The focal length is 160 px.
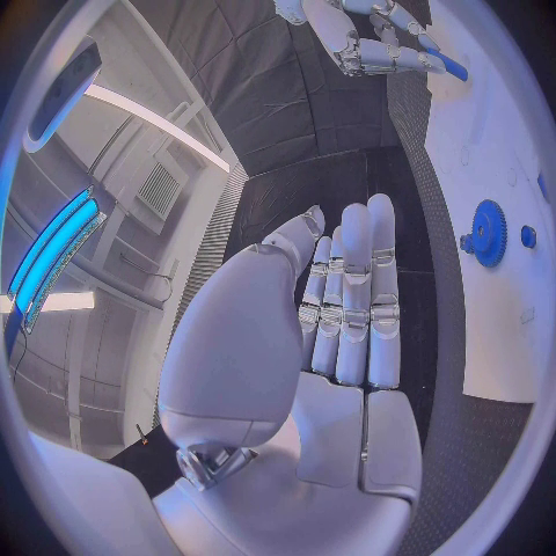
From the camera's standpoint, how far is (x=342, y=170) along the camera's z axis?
2.967 ft

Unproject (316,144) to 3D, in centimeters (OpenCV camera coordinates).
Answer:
(26.6, -79.4, 97.9)

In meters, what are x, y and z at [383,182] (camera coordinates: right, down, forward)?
(0.615, -0.458, 0.748)

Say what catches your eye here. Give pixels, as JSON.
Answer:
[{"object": "blue gear", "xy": [487, 232]}]

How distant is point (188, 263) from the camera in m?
1.356

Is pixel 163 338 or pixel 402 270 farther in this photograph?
pixel 163 338

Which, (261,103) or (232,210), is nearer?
(261,103)

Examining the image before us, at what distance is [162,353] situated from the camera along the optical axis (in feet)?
3.524

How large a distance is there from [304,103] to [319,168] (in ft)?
1.248

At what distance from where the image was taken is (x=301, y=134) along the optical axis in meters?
0.951

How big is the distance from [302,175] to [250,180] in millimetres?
547

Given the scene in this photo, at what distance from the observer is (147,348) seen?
1.173m

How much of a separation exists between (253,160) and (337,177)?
0.767 metres

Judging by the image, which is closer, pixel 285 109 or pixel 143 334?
pixel 285 109

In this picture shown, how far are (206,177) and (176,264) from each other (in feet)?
3.724

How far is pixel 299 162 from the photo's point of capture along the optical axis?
1.116m

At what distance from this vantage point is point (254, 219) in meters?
1.120

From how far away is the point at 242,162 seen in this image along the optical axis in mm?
1264
